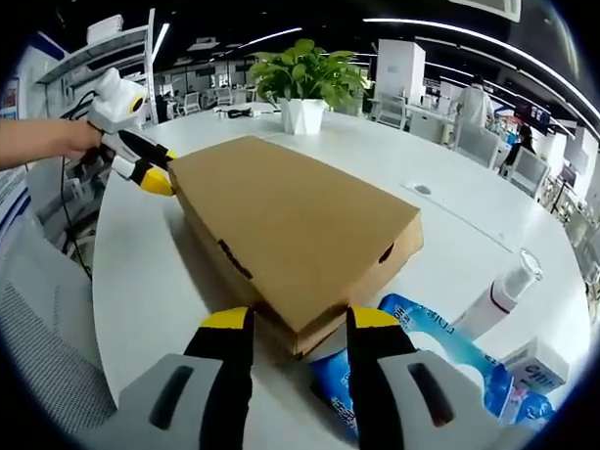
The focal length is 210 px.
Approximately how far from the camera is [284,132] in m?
0.680

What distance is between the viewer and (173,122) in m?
1.096

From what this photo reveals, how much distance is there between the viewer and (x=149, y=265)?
221 mm

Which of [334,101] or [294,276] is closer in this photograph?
[294,276]

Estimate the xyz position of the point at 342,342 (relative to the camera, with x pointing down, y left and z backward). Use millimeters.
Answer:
(108, -38, -165)

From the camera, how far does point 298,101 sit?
55.4 cm

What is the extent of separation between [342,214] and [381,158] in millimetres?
439

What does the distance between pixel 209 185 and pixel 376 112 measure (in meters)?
3.426

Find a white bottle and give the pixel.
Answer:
(504,291)

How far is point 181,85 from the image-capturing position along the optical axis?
4733mm

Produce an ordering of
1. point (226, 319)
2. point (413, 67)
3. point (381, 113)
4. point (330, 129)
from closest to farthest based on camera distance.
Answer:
point (226, 319) < point (330, 129) < point (381, 113) < point (413, 67)

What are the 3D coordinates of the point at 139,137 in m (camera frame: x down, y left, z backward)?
(-0.128, 0.239, -0.217)

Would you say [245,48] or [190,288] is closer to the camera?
[190,288]

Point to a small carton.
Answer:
[538, 369]

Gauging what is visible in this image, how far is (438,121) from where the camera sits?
2172 mm

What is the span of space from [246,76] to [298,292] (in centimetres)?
759.0

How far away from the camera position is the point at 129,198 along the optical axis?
0.351m

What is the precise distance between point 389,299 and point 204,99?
674.4 cm

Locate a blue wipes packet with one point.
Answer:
(416, 344)

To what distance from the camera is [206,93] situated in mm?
4924
